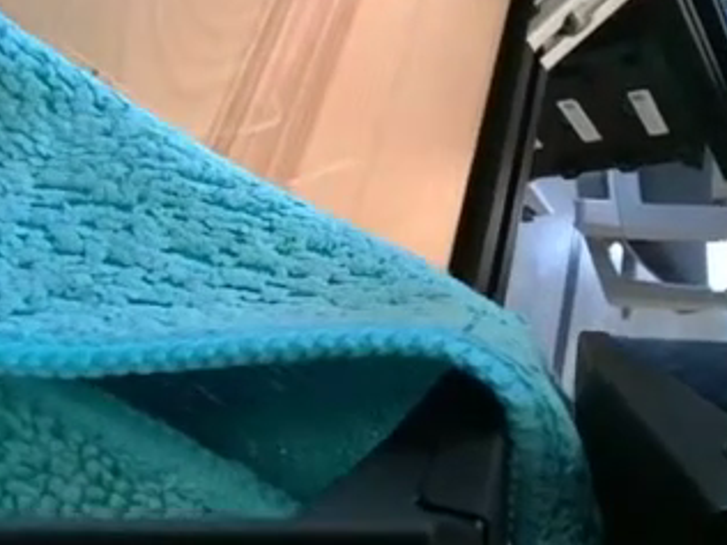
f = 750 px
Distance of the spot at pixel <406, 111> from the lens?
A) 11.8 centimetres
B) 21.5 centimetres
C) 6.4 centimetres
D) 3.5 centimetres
B
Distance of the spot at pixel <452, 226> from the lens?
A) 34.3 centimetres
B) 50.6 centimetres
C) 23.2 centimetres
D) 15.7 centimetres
C
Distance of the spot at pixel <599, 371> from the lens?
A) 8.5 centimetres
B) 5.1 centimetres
A
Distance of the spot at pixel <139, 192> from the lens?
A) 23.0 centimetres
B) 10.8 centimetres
B
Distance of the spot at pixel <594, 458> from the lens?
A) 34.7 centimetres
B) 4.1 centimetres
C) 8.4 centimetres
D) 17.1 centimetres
C
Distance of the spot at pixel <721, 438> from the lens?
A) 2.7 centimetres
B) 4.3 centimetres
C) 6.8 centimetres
C
